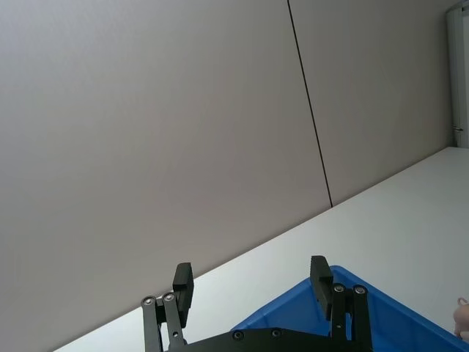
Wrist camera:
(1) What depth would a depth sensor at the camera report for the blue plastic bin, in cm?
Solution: 32.5 cm
